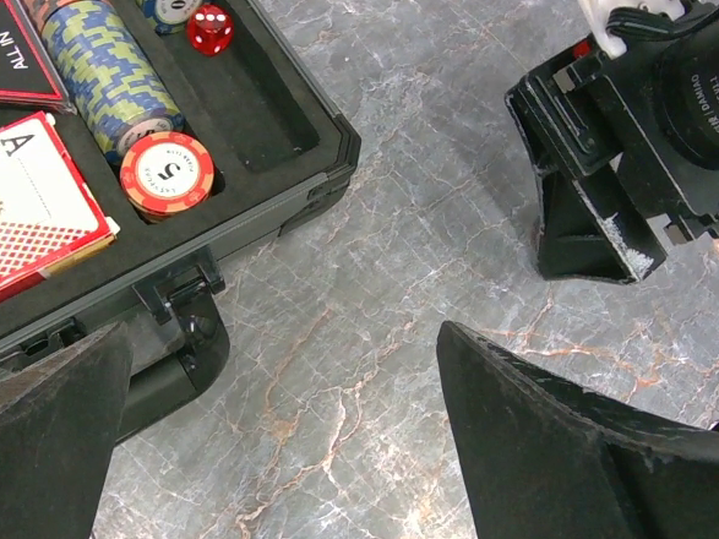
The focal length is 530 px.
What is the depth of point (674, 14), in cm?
22.3
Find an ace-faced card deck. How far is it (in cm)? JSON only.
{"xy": [3, 221], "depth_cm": 21.0}
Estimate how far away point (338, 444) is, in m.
0.27
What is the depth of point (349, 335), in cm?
28.2
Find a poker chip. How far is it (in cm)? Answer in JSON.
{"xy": [169, 165], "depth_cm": 23.4}
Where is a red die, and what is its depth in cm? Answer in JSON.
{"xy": [208, 30], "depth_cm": 27.0}
